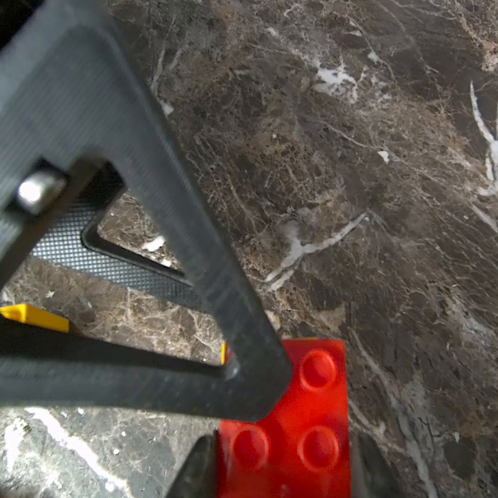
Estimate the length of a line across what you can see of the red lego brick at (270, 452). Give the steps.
Actual size ≈ 2.9 cm
Edge pixels: (219, 452), (349, 452)
Size in the image = 349 - 219 = 130 px
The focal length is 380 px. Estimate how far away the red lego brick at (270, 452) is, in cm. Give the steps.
Depth = focal length · actual size / size in the image = 380 · 2.9 / 130 = 8.5 cm
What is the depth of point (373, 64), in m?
0.262
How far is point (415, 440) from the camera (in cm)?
18.4
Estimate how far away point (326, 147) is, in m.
0.238
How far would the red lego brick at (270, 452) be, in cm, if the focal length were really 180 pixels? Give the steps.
Depth = focal length · actual size / size in the image = 180 · 2.9 / 130 = 4.0 cm
